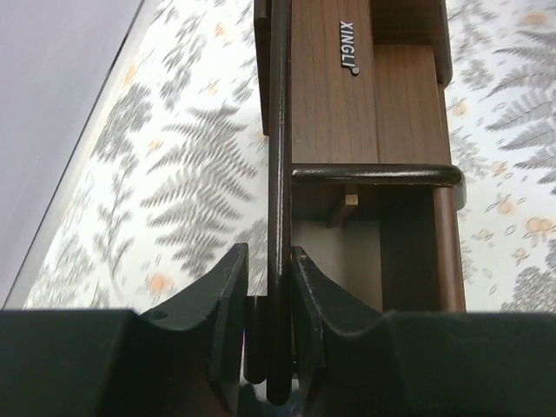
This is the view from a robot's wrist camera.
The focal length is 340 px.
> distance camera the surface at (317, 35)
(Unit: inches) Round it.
~7 in
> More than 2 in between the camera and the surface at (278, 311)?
yes
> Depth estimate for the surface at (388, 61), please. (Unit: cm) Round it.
~19 cm
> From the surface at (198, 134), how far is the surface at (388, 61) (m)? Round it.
~0.18 m
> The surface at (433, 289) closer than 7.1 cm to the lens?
no
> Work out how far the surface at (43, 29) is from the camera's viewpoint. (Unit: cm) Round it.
~28 cm
